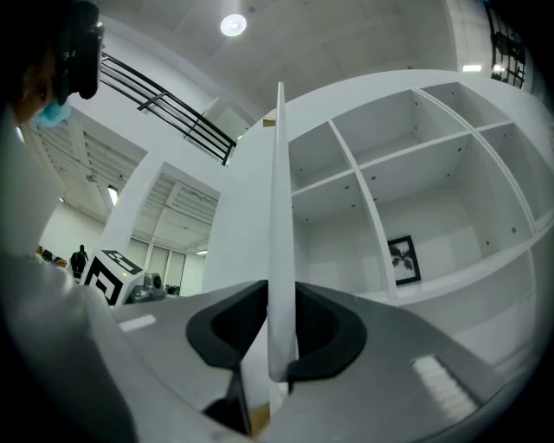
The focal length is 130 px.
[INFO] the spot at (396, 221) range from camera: 394 millimeters
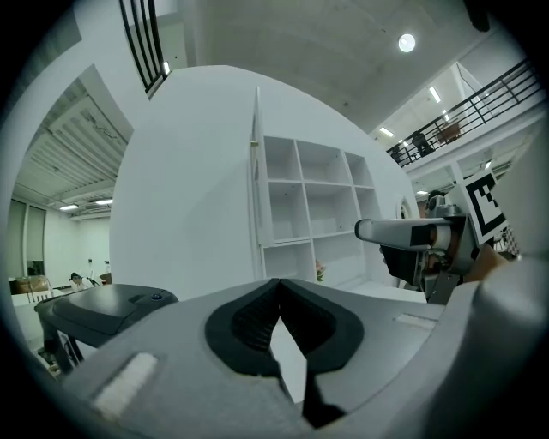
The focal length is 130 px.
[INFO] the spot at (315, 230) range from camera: 975 millimeters
